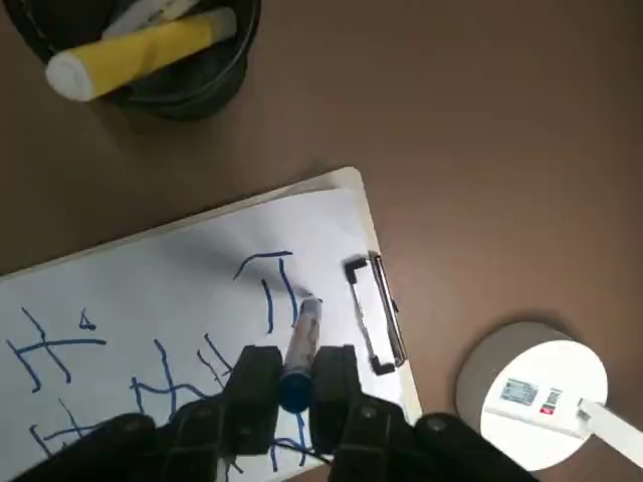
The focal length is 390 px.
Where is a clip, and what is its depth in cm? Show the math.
Pixel: (368, 313)
Edge pixels: (358, 318), (396, 307)
Span in pixels = sqrt((396 - 358)**2 + (318 - 307)**2) = 40 px
Actual span ~ 3.0 cm
Depth = focal length * actual span / span in pixels = 390 * 3.0 / 40 = 29.2 cm
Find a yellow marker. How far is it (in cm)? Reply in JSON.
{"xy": [142, 50], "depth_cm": 15.2}
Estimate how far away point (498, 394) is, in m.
0.302
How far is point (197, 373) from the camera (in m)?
0.274
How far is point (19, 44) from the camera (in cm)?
21.5
